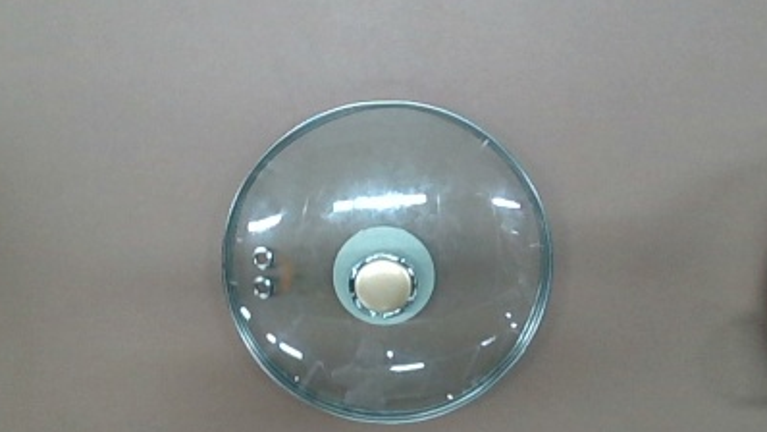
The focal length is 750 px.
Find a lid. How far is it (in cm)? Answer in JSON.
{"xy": [388, 232], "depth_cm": 52.8}
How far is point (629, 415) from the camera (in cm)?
56.1
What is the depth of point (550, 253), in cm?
53.8
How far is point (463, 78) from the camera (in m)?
0.52
